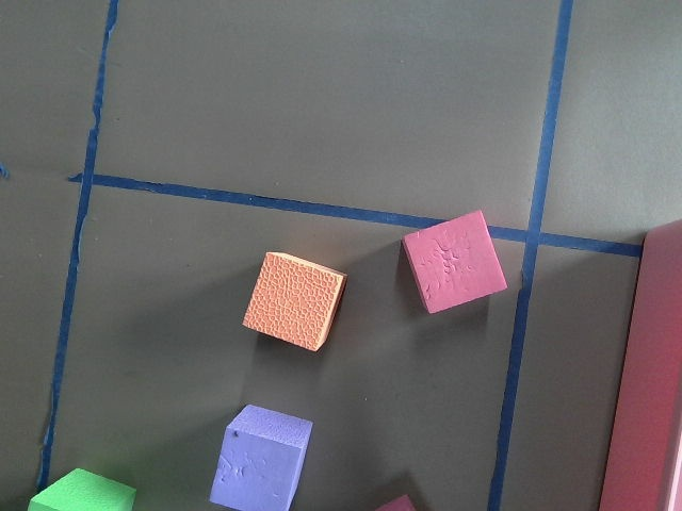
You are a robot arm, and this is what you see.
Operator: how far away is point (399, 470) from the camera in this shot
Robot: 420 mm
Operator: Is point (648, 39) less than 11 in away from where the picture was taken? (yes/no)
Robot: No
